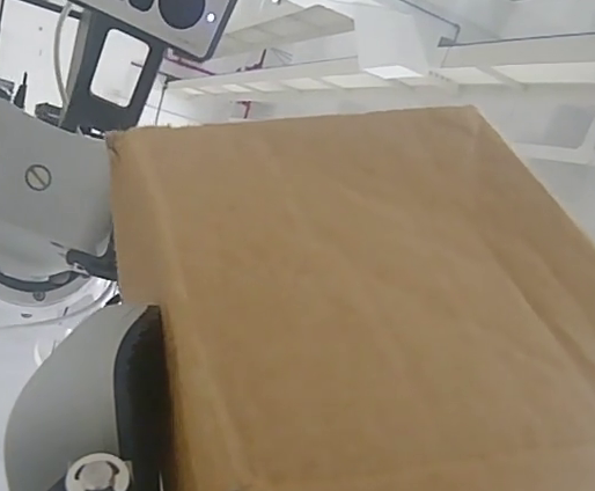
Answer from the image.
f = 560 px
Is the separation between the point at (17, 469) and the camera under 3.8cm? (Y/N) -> N.
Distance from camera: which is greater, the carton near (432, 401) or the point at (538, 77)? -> point at (538, 77)
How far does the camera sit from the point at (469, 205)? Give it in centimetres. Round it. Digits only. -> 11
